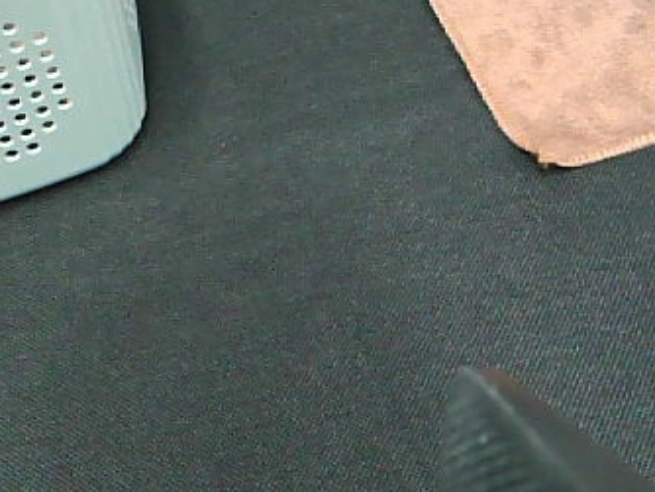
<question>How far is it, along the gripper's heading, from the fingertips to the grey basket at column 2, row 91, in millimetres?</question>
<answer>approximately 293 millimetres</answer>
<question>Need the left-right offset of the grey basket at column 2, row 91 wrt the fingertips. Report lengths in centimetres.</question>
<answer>7.5 centimetres to the left</answer>
